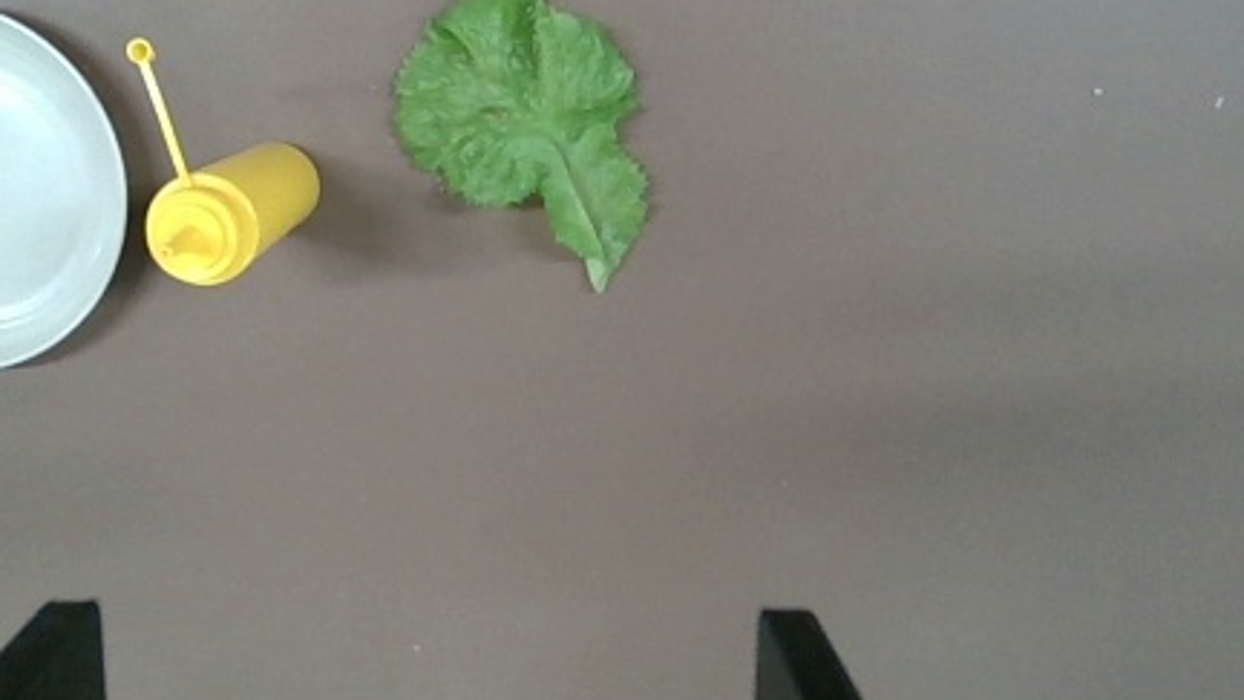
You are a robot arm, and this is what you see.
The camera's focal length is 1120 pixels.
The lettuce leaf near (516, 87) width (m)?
0.141
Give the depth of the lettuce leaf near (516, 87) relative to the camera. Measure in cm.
57.4
